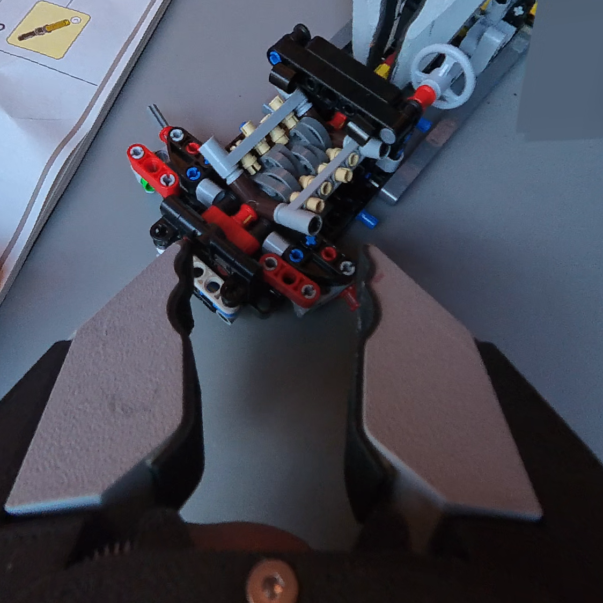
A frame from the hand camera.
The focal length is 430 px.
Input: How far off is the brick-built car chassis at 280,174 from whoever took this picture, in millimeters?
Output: 147 mm.
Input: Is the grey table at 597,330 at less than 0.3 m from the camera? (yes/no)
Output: yes
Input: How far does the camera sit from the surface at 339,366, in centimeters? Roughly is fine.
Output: Estimated at 17 cm.
